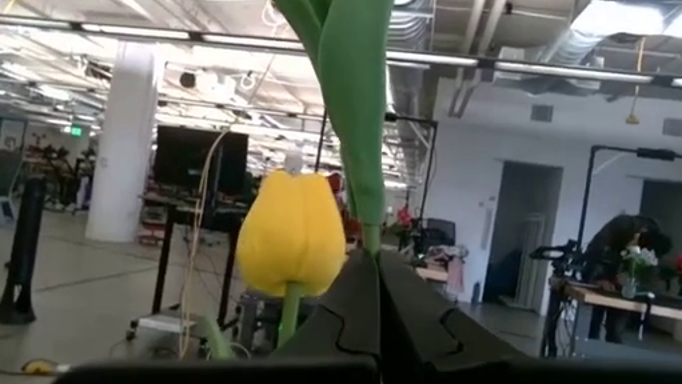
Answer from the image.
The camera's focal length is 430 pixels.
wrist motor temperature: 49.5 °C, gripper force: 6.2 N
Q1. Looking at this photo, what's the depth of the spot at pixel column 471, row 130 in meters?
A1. 5.09

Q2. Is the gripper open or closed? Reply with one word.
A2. Closed

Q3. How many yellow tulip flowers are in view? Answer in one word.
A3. One

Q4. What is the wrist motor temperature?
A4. The wrist motor temperature is 49.5 °C.

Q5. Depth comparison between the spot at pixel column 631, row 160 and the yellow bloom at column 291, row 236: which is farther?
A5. spot at pixel column 631, row 160

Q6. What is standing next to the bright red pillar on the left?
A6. The pillar is white, not red.

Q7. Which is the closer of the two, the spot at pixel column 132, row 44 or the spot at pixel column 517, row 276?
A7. spot at pixel column 132, row 44

